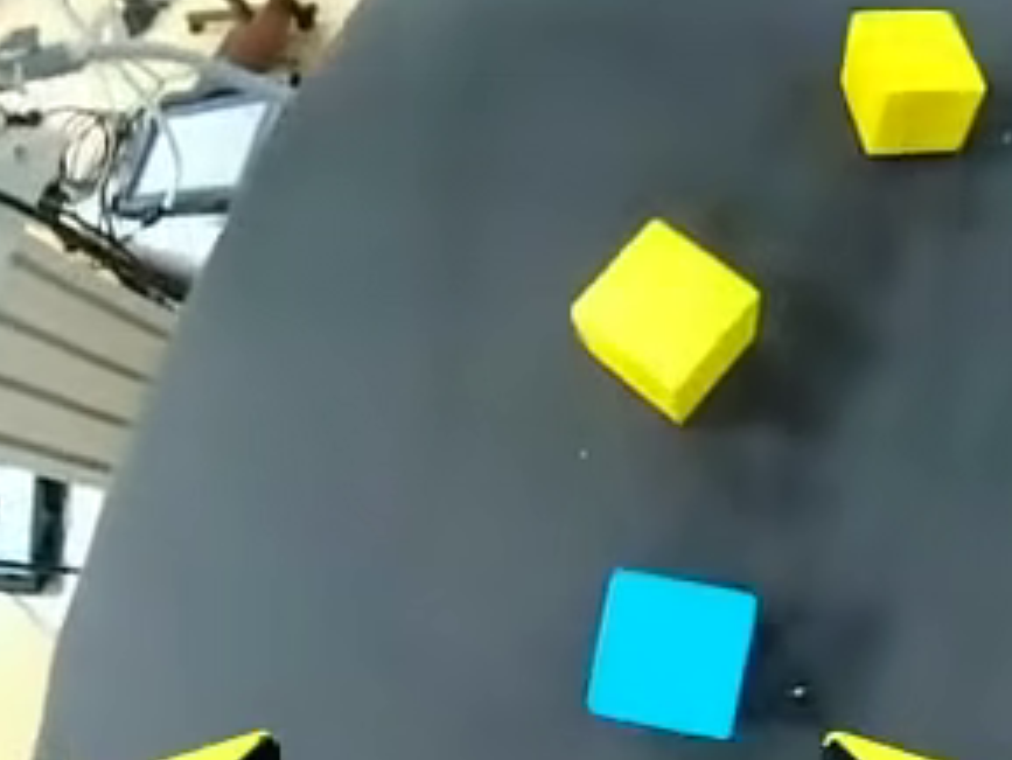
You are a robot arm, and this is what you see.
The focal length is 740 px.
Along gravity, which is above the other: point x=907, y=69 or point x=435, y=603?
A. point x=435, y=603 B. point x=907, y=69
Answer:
B.
